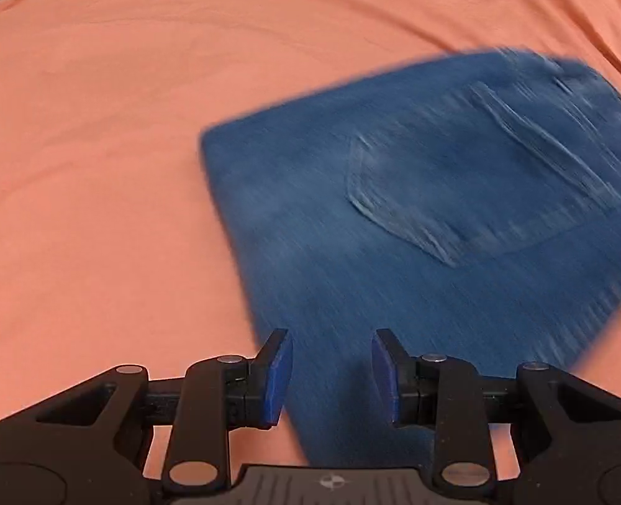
how far away is pixel 505,404 from the camera in this shot 9 cm
Measure pixel 333,71 to pixel 94,265, straight line. 28 cm
Next, the distance between pixel 227,95 and pixel 217,69. 5 cm
Please give distance of pixel 31,45 from pixel 504,415. 68 cm
